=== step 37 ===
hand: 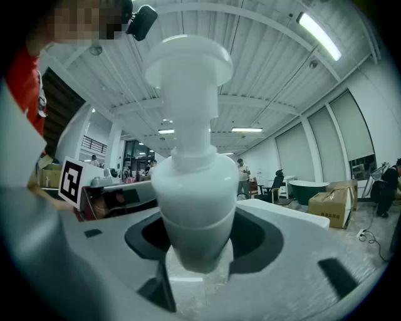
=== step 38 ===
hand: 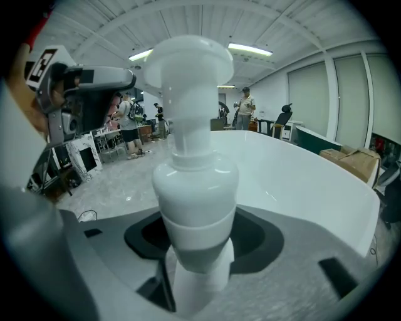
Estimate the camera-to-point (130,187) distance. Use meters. Approx. 1.18 metres
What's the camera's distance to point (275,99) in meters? Approx. 2.72 metres
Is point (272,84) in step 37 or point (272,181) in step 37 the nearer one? Point (272,84) in step 37
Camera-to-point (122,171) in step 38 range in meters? Approx. 1.61 metres
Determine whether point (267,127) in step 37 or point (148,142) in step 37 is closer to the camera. Point (267,127) in step 37
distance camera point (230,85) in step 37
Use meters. Approx. 1.71 metres
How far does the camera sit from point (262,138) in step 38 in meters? Approx. 0.91 metres
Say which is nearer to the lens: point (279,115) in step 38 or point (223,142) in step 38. Point (223,142) in step 38
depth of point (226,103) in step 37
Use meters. Approx. 2.04 metres
